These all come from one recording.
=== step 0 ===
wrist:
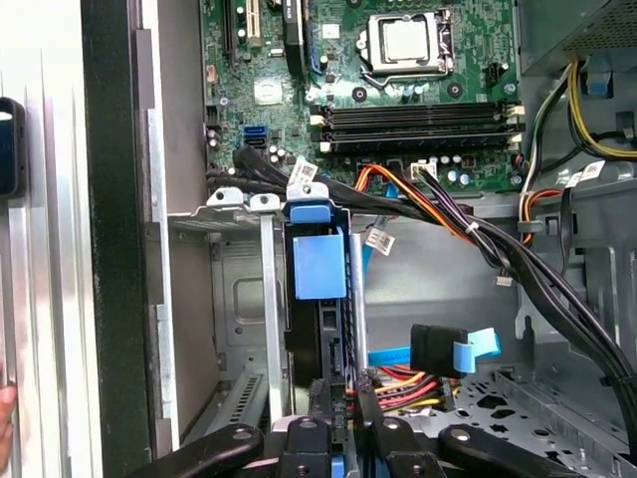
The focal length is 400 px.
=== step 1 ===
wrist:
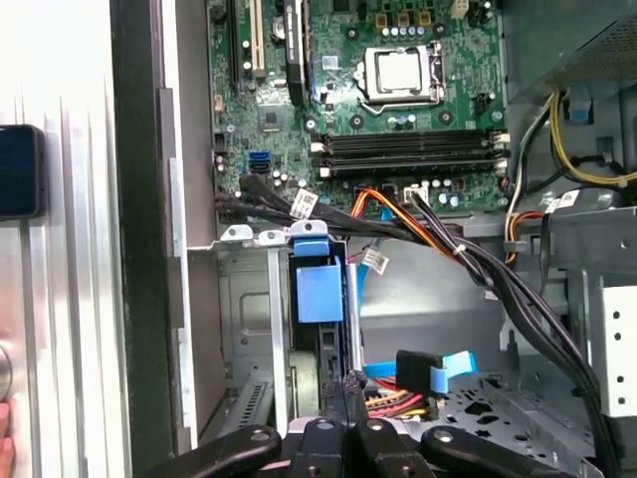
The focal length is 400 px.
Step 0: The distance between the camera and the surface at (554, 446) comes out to 21.2 centimeters.
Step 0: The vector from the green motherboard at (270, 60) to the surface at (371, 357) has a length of 23.5 centimeters.
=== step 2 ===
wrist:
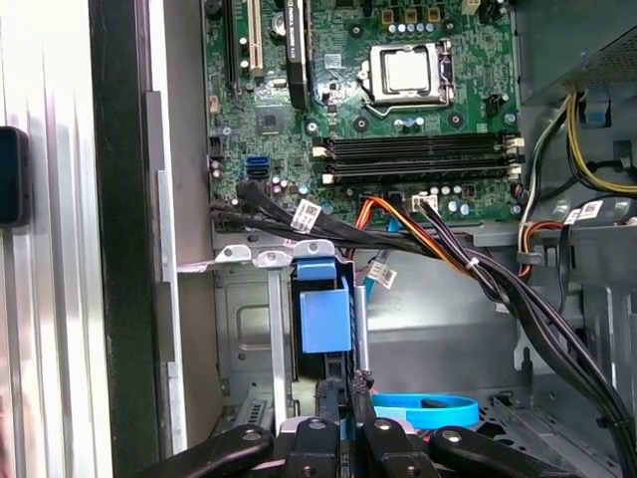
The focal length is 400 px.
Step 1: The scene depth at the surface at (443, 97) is 32.8 centimeters.
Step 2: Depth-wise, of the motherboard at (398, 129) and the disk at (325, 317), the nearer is the disk.
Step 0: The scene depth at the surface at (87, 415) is 31.7 centimeters.
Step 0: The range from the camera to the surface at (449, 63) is 30.6 centimeters.
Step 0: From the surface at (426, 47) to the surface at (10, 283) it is 38.4 centimeters.
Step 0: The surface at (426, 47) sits 30.4 centimeters from the camera.
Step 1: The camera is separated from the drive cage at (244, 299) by 34.2 centimeters.
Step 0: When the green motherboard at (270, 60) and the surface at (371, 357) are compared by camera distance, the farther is the green motherboard at (270, 60).
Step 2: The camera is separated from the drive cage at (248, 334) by 32.2 centimeters.
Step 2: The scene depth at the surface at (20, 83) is 32.2 centimeters.
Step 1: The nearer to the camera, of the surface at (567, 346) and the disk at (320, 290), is the disk at (320, 290).
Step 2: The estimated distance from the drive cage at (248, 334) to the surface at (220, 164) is 13.7 centimeters.
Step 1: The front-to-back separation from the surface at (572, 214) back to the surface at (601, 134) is 9.7 centimeters.
